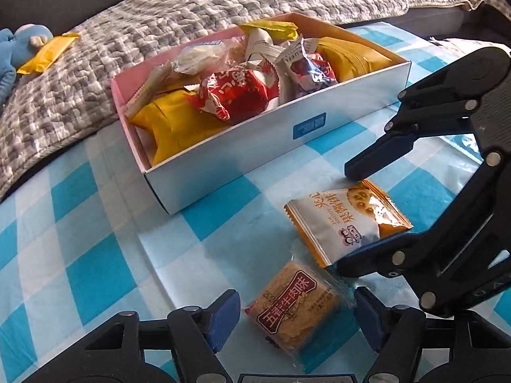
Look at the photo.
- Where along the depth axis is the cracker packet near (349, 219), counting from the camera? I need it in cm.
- ~17.5 cm.
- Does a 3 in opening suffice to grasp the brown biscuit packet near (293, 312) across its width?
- Yes.
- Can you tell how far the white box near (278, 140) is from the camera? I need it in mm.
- ~213 mm.
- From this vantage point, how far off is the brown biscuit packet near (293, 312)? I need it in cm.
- ~14.6 cm.
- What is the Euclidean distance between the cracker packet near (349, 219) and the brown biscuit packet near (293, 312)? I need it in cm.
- ~6.5 cm.
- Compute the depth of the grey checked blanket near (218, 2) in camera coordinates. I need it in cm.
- ~31.3 cm.
